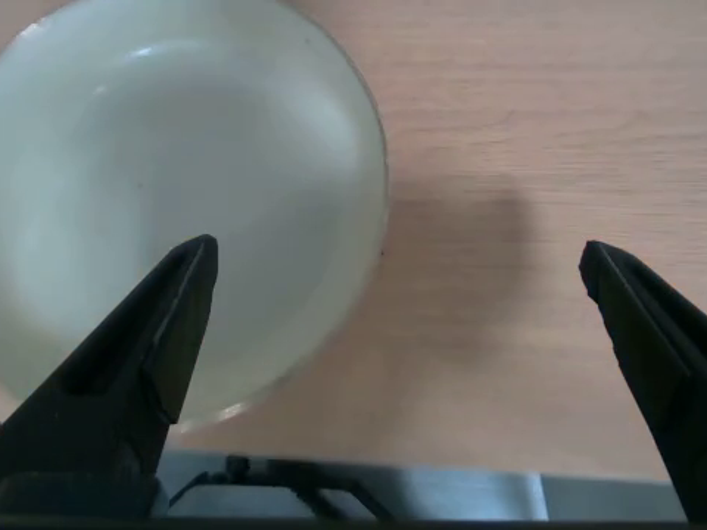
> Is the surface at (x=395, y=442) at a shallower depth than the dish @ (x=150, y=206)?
yes
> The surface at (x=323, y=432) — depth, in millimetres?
180 millimetres
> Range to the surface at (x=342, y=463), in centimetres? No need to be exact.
18 centimetres
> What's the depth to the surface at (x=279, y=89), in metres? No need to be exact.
0.21 metres
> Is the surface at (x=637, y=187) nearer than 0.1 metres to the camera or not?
no
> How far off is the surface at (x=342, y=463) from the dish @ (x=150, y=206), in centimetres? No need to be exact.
13 centimetres
